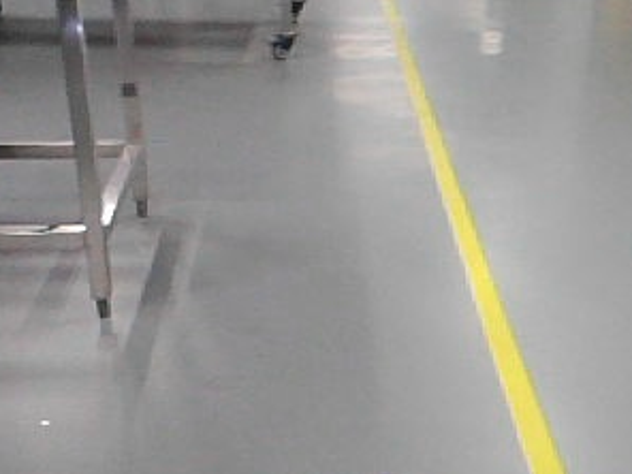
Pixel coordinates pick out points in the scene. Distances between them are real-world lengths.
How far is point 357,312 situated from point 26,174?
4.053ft

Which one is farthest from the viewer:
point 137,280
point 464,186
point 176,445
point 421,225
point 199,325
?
point 464,186

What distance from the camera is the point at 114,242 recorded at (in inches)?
101.12

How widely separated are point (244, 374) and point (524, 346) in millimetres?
555

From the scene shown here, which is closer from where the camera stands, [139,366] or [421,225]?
[139,366]

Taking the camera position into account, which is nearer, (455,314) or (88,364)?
(88,364)

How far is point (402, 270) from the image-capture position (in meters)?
2.41

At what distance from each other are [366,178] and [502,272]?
27.51 inches

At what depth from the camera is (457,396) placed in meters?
1.91

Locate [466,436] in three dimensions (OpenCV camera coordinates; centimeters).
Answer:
(25.7, 34.2, 178.3)

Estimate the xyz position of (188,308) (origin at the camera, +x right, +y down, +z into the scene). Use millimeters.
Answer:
(-268, 152, 2243)

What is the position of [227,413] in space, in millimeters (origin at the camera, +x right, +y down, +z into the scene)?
(-156, 311, 1860)

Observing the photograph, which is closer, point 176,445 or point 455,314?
point 176,445

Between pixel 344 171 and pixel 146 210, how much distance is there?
0.60 m

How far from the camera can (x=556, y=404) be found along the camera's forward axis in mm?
1869

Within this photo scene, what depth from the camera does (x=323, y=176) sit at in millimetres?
2985

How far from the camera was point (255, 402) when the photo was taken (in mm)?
1889

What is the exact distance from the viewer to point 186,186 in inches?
114.82

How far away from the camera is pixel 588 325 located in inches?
84.80

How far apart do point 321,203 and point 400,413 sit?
1027mm

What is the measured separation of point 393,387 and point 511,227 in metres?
0.85

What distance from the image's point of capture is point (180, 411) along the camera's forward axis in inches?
73.60

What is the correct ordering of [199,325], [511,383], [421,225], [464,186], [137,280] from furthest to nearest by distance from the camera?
[464,186]
[421,225]
[137,280]
[199,325]
[511,383]
